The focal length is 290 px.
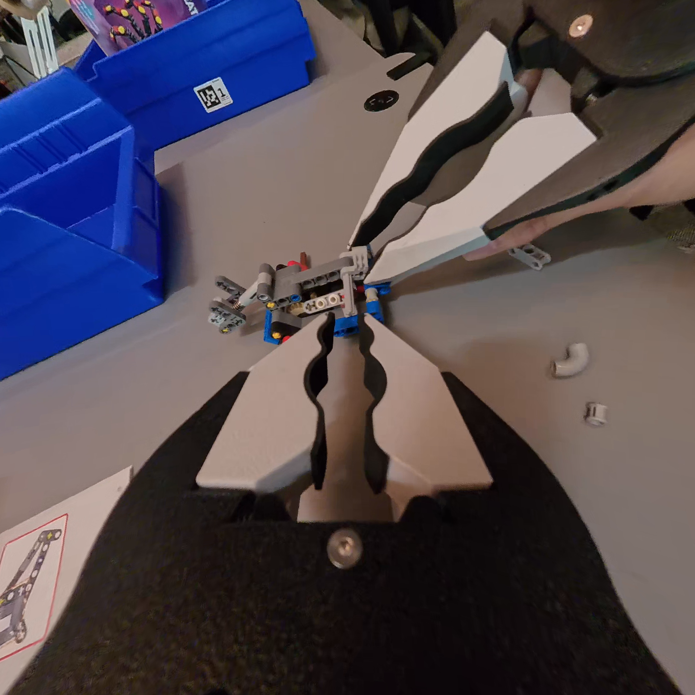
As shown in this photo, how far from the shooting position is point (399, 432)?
2.99 inches

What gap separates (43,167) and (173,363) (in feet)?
0.897

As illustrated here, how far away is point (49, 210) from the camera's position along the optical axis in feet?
1.047

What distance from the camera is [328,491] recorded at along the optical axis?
14.9cm

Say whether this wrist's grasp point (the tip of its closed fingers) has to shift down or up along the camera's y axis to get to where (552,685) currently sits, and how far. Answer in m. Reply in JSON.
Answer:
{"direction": "down", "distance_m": 0.057}

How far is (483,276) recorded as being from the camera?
0.180 metres

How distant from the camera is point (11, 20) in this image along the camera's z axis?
2820mm

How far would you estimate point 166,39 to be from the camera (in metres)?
0.340

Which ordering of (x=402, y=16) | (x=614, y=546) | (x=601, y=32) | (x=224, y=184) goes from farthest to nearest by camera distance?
(x=402, y=16)
(x=224, y=184)
(x=614, y=546)
(x=601, y=32)

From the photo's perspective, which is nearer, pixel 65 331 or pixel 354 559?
pixel 354 559

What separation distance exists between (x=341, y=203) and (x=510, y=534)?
24.6 centimetres

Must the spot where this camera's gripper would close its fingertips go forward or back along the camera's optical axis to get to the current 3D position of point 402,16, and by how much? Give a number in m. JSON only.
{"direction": "forward", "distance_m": 0.622}

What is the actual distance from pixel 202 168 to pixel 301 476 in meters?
0.375

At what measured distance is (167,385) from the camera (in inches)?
8.07

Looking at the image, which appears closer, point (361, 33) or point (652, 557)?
point (652, 557)

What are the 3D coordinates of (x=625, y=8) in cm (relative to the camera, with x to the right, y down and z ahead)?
(8.3, -10.2, 8.7)

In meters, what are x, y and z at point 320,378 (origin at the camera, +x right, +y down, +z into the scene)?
(-0.010, 0.011, 0.107)

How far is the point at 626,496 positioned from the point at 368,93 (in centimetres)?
38.7

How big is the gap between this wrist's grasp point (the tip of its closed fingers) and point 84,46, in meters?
1.368

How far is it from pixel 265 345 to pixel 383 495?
0.119 meters

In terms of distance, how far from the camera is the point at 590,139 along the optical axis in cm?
9.6

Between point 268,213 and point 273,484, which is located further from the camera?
point 268,213

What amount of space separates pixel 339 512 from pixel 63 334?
10.09 inches

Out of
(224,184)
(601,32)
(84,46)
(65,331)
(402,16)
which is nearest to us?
(601,32)

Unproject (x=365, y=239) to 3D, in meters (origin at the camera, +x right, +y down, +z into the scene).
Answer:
(0.010, -0.060, 0.162)

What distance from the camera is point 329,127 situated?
297mm

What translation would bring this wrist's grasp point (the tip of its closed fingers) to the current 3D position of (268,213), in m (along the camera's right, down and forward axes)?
(-0.070, -0.105, 0.108)
